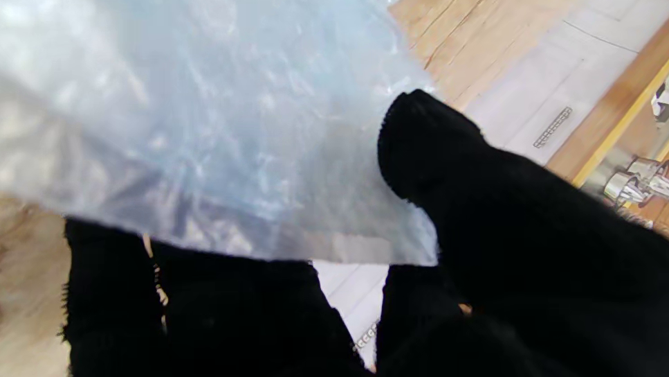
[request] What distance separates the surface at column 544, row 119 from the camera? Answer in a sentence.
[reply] It's 50.1 centimeters away.
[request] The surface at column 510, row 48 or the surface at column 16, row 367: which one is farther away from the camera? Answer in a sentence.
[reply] The farther one is the surface at column 510, row 48.
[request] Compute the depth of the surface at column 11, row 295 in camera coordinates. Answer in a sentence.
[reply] The camera is 14.1 centimeters from the surface at column 11, row 295.
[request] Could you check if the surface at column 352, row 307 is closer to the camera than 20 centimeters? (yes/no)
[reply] no
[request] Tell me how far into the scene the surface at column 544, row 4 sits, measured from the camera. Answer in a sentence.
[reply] The surface at column 544, row 4 sits about 43.2 centimeters away.
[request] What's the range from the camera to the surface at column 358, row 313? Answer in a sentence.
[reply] It's 40.6 centimeters away.
